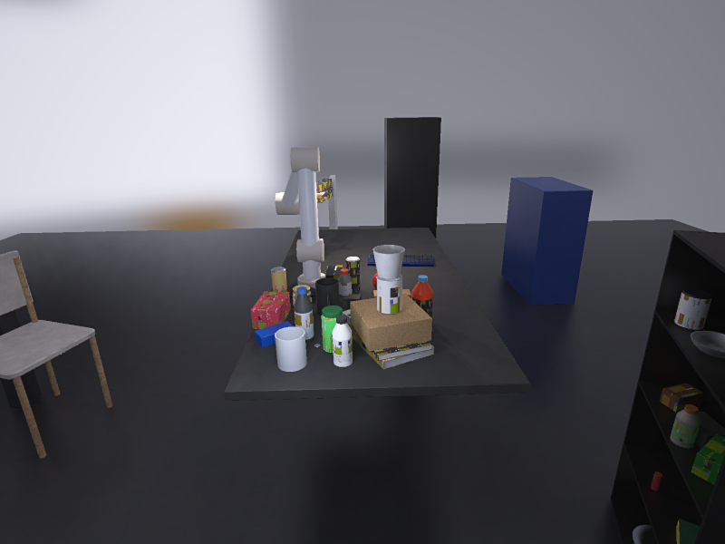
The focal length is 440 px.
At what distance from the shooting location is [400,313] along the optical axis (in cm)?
126.8

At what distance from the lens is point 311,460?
197.8 centimetres

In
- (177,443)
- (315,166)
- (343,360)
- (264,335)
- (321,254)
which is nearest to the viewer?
(343,360)

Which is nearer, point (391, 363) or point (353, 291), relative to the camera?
point (391, 363)

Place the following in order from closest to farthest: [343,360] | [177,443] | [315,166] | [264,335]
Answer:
[343,360] < [264,335] < [315,166] < [177,443]

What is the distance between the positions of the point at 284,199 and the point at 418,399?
4.307ft

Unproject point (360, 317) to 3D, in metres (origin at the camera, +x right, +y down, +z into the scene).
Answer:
(-0.007, 0.132, 1.258)

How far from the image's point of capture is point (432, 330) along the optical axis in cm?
140.2

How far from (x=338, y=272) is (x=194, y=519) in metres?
1.113

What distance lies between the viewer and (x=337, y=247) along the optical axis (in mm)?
2270

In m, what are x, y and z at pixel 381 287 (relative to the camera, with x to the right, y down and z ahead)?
(0.053, 0.045, 1.237)

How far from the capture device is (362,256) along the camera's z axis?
2.135 meters

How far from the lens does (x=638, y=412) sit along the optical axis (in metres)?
1.594

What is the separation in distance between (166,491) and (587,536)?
166.5cm

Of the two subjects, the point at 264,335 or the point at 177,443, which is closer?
the point at 264,335

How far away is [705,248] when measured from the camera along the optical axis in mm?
1189

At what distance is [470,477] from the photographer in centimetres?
187.0

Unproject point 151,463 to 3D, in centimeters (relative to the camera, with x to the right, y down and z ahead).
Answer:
(-95.4, 86.7, 197.3)

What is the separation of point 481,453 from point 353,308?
1.144 meters

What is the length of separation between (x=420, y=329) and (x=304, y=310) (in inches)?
13.69

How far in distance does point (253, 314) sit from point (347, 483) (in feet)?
3.032

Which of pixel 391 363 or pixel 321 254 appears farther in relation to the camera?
pixel 321 254

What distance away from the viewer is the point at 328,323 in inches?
48.78
